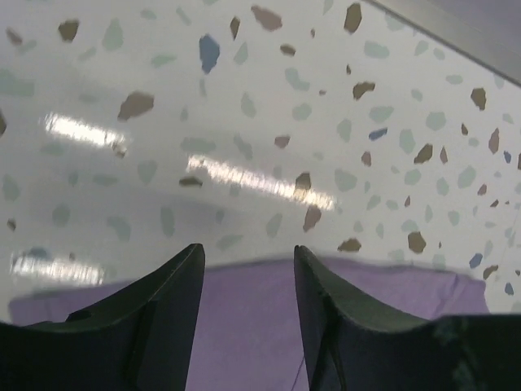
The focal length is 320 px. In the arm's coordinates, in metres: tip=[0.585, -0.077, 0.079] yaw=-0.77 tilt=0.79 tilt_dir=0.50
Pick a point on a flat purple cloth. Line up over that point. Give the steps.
Flat purple cloth: at (244, 326)
Going straight down, the gripper lands at: (225, 226)
Error right in the picture ≈ 0.014 m
Error up in the picture ≈ -0.072 m
Picture right, in the arm's axes = (cos(yaw), sin(yaw)) = (cos(-0.77), sin(-0.77)) = (0.718, -0.696)
Picture up, in the arm's axes = (-sin(yaw), cos(yaw)) = (0.696, 0.718)
Move = error right × picture right + error up × picture up = 0.014 × (0.718, -0.696) + (-0.072) × (0.696, 0.718) = (-0.040, -0.061) m
Target = tip + move = (0.585, -0.077) + (-0.040, -0.061) = (0.545, -0.138) m
Distance to move = √((-0.040)² + (-0.061)²) = 0.073 m
Already lined up (within 0.02 m)? 0.073 ≥ 0.02, so no
